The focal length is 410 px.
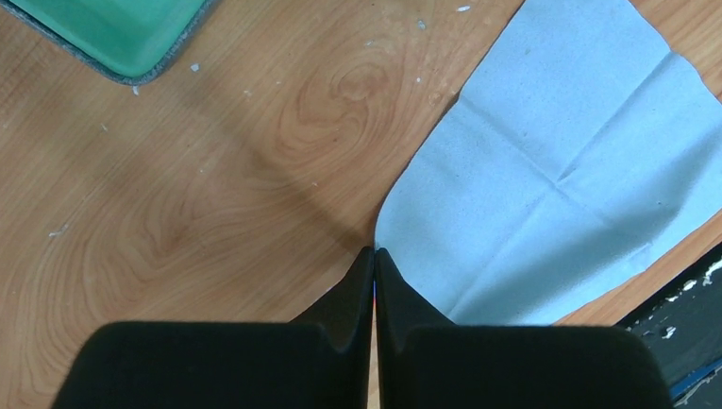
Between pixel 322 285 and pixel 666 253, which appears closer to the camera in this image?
pixel 322 285

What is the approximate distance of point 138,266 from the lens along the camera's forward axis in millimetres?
139

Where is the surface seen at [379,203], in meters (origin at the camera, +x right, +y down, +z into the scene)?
(0.007, 0.000, 0.145)

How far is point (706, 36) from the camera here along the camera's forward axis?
0.456ft

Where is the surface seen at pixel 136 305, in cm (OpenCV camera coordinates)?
(-7.9, 3.5, 14.5)

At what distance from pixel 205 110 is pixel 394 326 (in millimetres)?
87

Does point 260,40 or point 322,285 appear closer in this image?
point 260,40

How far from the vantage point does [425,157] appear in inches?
5.51

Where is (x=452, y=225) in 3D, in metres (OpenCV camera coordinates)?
(0.034, 0.008, 0.152)

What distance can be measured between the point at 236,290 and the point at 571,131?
5.29 inches

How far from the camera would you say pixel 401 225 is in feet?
0.489

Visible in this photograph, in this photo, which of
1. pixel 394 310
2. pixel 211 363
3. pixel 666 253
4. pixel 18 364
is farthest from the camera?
pixel 666 253

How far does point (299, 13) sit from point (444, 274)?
106 mm

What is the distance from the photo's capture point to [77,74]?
0.114 metres

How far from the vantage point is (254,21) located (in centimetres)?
11.6

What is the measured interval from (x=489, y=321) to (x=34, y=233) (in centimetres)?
16.8

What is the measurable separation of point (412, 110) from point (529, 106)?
42 millimetres

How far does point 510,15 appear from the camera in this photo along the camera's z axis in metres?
0.126

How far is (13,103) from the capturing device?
0.376 ft

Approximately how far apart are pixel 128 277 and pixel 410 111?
0.361ft

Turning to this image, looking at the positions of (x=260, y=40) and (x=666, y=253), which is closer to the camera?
(x=260, y=40)

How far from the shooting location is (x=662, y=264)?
17.9 centimetres

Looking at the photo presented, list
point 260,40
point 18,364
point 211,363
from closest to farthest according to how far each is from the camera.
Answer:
point 211,363
point 260,40
point 18,364
